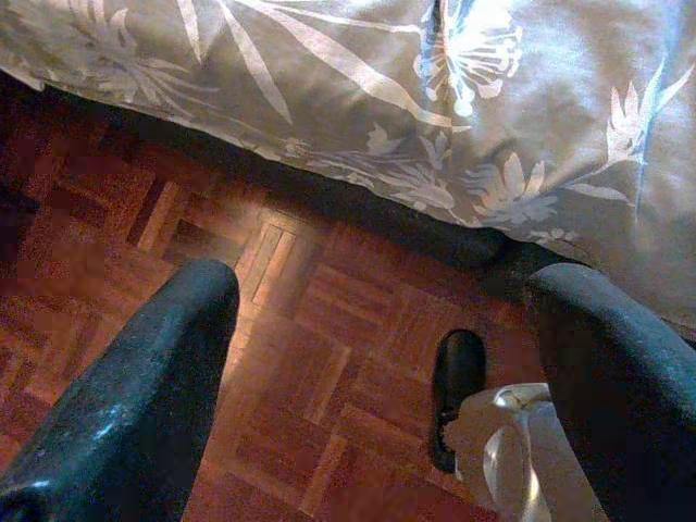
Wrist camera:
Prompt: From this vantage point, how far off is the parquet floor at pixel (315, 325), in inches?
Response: Around 27.2 in.

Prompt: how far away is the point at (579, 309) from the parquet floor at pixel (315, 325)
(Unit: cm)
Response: Around 62.4 cm.

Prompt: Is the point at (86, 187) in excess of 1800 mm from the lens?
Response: Nope.

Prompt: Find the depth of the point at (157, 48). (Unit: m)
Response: Around 0.333 m.

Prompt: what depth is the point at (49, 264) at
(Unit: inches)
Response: Around 29.7 in.

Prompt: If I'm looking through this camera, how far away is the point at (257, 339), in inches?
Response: Around 27.5 in.

